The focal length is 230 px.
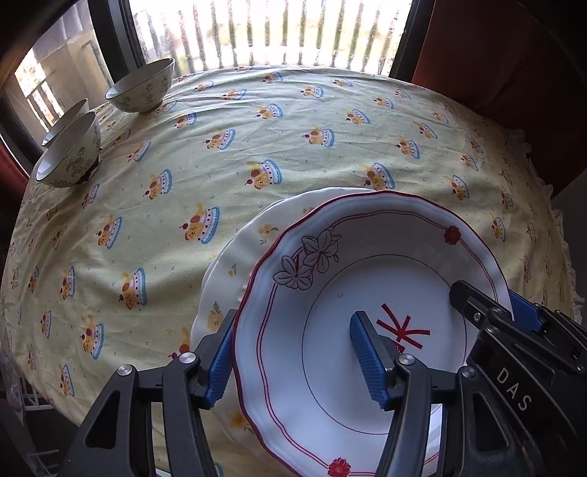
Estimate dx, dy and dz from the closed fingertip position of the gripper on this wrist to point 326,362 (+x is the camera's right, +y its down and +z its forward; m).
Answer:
(0.017, 0.024, -0.015)

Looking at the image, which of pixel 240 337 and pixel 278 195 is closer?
pixel 240 337

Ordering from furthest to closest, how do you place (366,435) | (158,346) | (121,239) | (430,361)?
(121,239) > (158,346) > (430,361) > (366,435)

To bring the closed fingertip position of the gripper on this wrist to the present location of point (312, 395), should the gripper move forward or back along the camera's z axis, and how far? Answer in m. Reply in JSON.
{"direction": "back", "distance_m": 0.025}

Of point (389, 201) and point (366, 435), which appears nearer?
point (366, 435)

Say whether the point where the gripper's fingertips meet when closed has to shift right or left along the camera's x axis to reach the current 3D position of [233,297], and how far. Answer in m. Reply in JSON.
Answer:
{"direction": "left", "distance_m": 0.036}

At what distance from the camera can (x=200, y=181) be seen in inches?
8.06

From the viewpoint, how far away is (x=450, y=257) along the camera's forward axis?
0.414 feet

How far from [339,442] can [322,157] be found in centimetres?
24.3

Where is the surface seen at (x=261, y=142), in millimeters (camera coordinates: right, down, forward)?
(-38, -127, 227)

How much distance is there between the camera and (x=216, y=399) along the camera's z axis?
69 mm

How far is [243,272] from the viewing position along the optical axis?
0.433 feet

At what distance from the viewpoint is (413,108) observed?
0.929 feet

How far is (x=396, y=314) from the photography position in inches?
4.99

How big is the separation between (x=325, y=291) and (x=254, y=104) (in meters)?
0.27

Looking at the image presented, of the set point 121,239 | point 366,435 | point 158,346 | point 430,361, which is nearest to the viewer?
point 366,435

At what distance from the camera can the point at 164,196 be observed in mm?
198

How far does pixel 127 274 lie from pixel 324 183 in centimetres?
20.7

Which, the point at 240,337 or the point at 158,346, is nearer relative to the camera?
the point at 240,337

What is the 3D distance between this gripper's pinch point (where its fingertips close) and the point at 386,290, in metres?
0.06

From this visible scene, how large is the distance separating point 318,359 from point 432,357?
0.248ft

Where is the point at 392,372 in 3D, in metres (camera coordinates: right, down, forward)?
(0.036, 0.043, 0.071)

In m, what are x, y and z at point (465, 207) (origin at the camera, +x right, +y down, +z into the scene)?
(0.206, -0.059, 0.212)

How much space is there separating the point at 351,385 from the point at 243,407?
0.203ft

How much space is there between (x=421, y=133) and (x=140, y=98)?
41.7cm

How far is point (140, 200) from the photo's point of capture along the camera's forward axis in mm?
195

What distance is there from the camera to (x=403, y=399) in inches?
2.27
